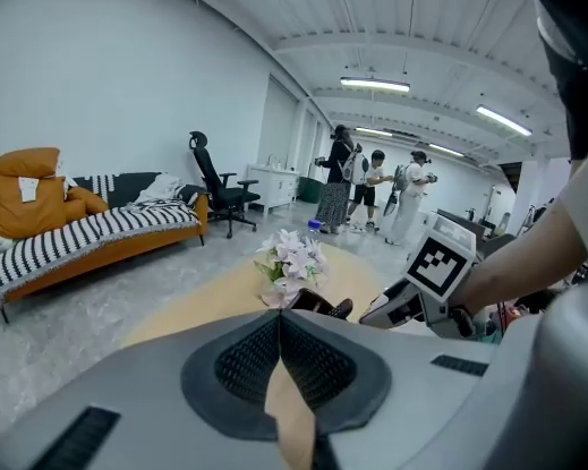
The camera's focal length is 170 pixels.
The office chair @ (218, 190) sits 63 inches from the camera.
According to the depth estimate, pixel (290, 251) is 17 inches from the camera.
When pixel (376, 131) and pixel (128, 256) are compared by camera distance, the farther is pixel (376, 131).
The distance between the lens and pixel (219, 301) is 17 inches.
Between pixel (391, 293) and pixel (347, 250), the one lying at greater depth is pixel (347, 250).
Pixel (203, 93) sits 56 inches from the camera.
